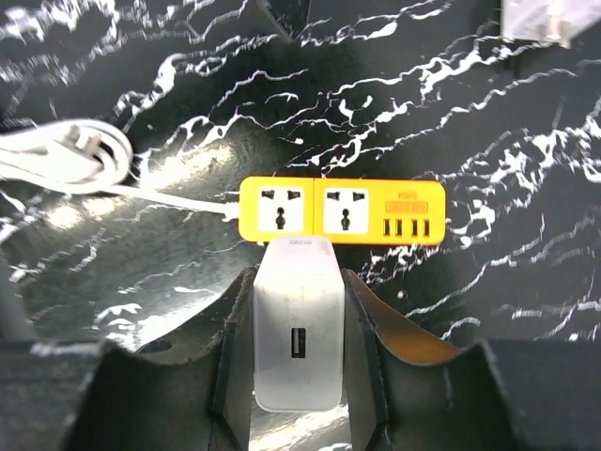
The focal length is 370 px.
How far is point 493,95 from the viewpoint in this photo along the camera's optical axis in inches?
12.64

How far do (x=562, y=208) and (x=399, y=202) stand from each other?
16.2cm

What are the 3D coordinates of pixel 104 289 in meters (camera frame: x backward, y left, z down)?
(-0.297, 0.163, 0.049)

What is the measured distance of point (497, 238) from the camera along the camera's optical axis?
32.0 cm

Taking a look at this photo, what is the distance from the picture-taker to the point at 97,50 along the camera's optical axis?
0.299 m

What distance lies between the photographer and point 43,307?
29.4 centimetres

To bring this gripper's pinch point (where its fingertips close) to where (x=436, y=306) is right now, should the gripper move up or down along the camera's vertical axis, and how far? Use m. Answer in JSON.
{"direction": "down", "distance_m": 0.047}

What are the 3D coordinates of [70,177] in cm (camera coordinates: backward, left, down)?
(-27.3, 17.5, -3.9)

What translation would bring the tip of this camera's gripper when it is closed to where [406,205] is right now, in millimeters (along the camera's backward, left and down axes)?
(-134, -80, -38)

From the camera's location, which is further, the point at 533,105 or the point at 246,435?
the point at 533,105

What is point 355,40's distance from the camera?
31.3 centimetres

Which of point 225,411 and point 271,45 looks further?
point 271,45

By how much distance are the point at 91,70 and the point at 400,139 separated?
0.263 metres

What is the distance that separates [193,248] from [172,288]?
0.123ft

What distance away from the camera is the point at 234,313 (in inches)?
3.83

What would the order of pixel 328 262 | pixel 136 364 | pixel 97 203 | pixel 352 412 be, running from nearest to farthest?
pixel 136 364 → pixel 352 412 → pixel 328 262 → pixel 97 203

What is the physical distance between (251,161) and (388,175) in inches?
4.59

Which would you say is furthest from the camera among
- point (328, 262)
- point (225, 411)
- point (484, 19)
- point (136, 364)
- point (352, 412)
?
point (484, 19)

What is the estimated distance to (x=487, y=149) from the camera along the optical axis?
1.050ft

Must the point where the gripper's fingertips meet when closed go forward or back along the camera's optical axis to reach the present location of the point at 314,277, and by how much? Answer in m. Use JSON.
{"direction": "back", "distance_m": 0.027}

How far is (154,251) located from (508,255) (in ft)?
0.993

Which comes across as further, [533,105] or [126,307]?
[533,105]

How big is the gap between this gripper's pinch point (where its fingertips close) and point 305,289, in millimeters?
26

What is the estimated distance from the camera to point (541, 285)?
0.322 meters

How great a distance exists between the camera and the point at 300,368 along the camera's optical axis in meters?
0.127

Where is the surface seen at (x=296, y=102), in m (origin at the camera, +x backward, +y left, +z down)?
(-0.309, 0.007, -0.107)

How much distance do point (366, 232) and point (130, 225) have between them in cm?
19.0
